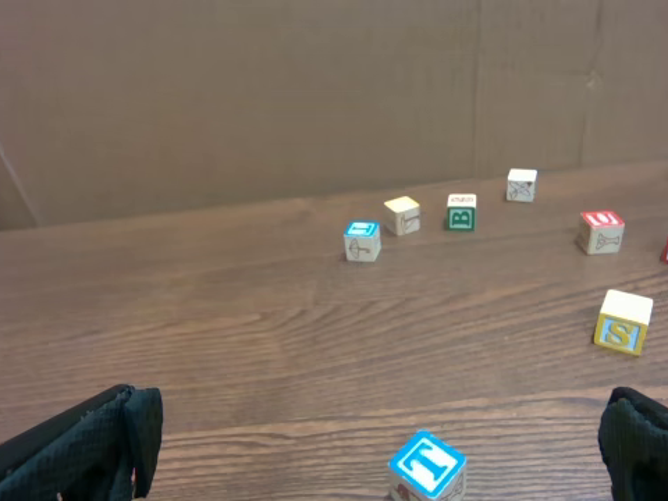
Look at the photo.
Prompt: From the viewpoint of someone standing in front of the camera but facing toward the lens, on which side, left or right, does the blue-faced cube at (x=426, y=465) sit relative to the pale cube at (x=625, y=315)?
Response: right

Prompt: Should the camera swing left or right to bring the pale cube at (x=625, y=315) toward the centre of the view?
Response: right

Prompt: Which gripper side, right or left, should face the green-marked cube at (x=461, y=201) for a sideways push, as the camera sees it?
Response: right

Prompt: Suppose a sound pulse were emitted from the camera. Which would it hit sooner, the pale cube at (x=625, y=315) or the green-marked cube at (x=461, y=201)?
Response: the pale cube

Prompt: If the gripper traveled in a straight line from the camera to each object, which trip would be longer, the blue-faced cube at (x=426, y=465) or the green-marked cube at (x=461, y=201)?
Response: the green-marked cube

